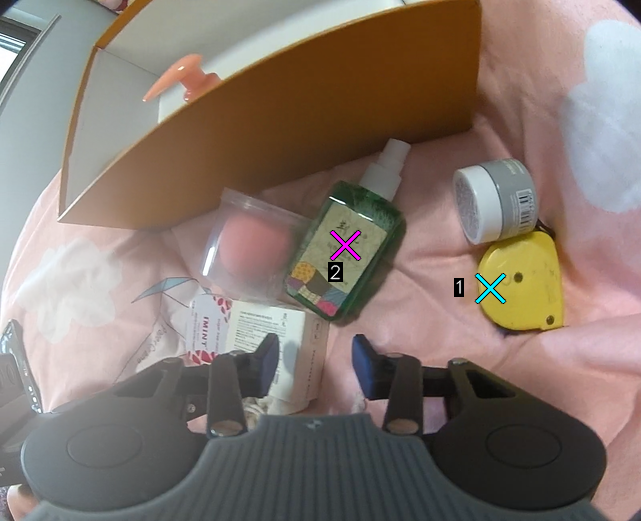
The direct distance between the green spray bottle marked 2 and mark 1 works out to 82 millimeters.
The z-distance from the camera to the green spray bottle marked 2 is 163 millimeters.
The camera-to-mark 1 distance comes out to 137 millimeters.
